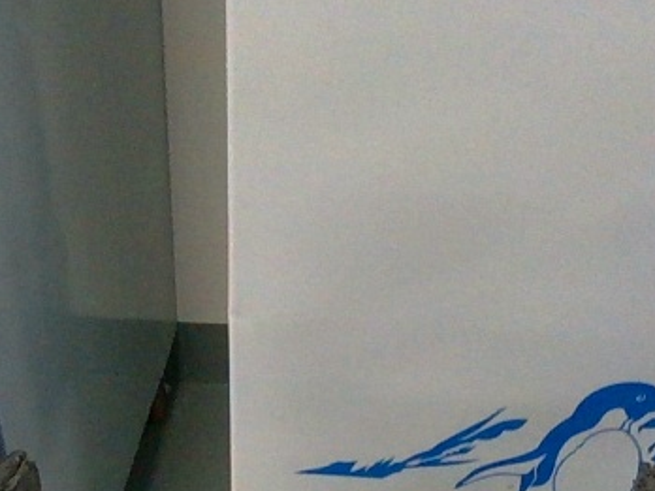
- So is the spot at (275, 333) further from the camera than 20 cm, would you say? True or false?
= True
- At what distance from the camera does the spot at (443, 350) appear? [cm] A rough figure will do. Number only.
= 31
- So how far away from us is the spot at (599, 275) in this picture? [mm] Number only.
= 297
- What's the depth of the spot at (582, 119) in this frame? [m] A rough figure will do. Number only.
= 0.27
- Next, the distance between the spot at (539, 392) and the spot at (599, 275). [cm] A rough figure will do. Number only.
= 6
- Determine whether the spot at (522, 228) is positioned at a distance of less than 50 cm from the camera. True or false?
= True
